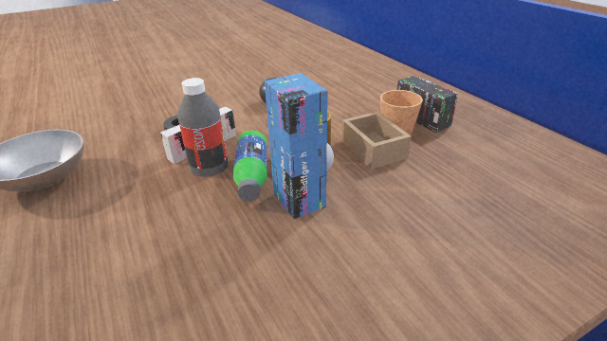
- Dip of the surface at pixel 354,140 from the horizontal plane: 90 degrees
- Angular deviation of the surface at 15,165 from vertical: 49 degrees
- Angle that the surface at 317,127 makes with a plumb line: 0 degrees
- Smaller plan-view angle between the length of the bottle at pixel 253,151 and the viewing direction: 3 degrees
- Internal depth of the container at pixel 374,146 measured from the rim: 3.4 centimeters
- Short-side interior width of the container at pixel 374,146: 5.5 centimeters
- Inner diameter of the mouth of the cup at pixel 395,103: 6.6 centimeters
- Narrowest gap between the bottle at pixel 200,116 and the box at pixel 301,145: 10.3 centimeters
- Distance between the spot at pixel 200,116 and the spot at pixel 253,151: 8.9 centimeters
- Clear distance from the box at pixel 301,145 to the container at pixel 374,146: 10.9 centimeters
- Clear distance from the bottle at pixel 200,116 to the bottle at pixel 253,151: 1.6 centimeters
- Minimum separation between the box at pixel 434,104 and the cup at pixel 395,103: 1.6 centimeters
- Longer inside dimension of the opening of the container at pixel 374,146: 8.1 centimeters
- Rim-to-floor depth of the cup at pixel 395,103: 5.9 centimeters
